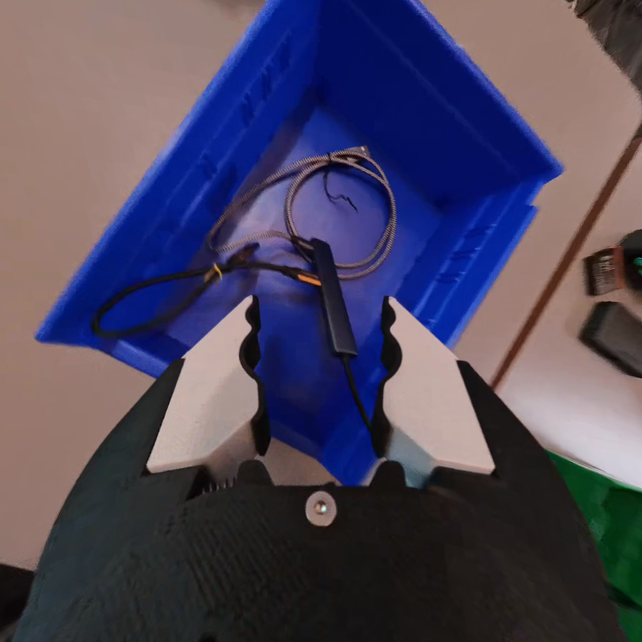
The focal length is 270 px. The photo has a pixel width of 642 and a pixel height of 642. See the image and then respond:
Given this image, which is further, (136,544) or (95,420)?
(95,420)

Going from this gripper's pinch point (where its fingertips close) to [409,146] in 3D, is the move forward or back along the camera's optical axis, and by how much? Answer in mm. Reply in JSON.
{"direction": "forward", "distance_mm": 92}

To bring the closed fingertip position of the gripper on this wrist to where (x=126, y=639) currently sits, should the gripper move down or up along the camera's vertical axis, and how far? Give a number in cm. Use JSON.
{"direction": "down", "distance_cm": 5.8}

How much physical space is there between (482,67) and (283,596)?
0.43 meters

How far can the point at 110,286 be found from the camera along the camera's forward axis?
0.16 m

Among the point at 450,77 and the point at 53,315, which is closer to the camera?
the point at 53,315

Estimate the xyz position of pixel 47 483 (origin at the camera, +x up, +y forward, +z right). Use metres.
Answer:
(-0.142, 0.237, -0.241)

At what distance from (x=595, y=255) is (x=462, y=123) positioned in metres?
0.28

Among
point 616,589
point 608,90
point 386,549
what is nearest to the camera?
point 386,549

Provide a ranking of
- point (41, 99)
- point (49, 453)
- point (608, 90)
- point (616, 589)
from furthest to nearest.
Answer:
1. point (616, 589)
2. point (608, 90)
3. point (49, 453)
4. point (41, 99)

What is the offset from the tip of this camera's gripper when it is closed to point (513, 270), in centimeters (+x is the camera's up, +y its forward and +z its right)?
(4.6, 16.8, 22.9)

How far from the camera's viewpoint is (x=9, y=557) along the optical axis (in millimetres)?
236

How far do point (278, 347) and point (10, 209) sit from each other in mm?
238

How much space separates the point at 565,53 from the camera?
30.1 cm

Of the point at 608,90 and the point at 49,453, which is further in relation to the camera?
the point at 608,90

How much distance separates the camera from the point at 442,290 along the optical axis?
0.745 ft

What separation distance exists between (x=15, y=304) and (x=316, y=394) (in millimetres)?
266

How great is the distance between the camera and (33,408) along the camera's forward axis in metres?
0.23

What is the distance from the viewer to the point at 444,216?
0.29 meters

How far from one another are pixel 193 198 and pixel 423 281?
20.4cm

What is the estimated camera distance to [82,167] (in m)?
0.22

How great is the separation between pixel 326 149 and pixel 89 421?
33.0 cm

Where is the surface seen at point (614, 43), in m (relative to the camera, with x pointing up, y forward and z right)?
(1.190, 1.157, 1.260)

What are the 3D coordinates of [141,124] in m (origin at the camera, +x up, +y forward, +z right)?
(0.163, 0.224, -0.149)

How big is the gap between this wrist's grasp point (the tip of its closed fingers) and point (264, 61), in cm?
15.0

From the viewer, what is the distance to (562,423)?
37.3 centimetres

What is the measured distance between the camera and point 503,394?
34.4cm
